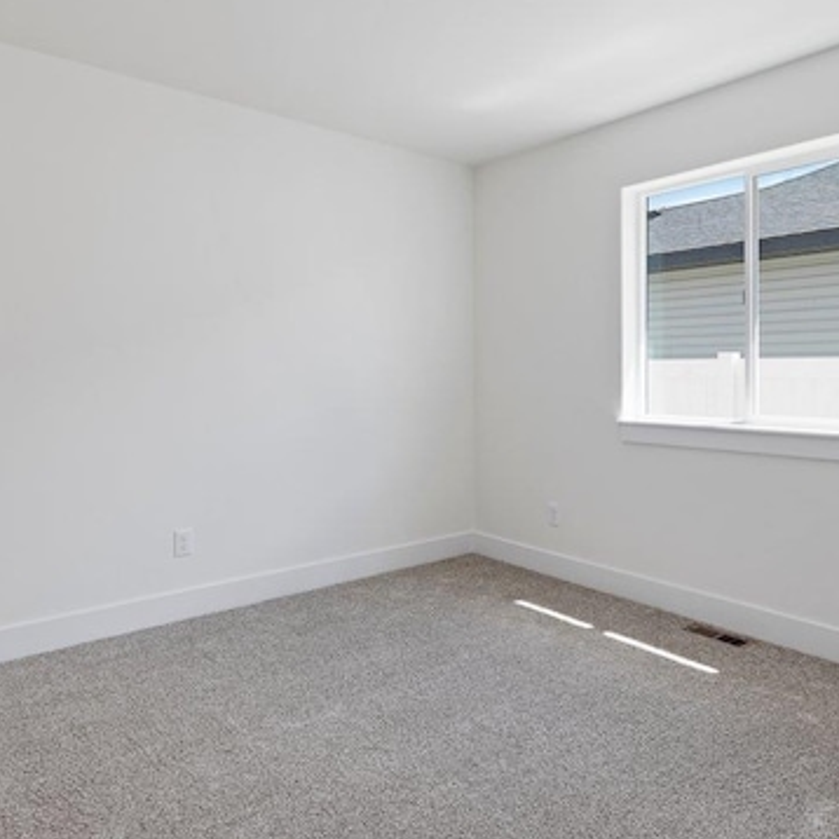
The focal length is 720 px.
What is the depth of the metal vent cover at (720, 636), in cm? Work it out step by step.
Edge pixels: (685, 625), (748, 644)
True span ≈ 28.4 cm
Apparent span = √((748 - 685)² + (644 - 625)²) = 66 px
Distance from the camera = focal length · true span / apparent span = 720 · 28.4 / 66 = 309.8 cm
